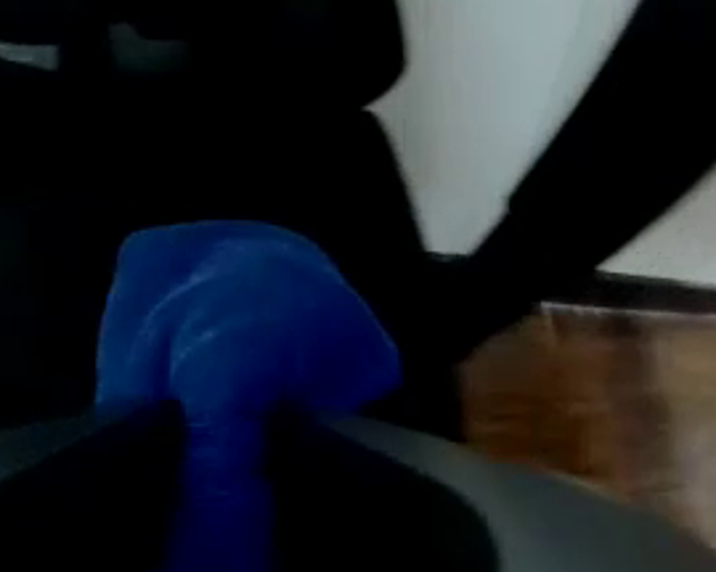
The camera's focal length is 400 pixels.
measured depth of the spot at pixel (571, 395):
0.578 meters
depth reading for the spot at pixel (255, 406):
0.103 meters
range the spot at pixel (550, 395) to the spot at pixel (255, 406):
0.568 meters
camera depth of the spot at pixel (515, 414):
0.550 meters
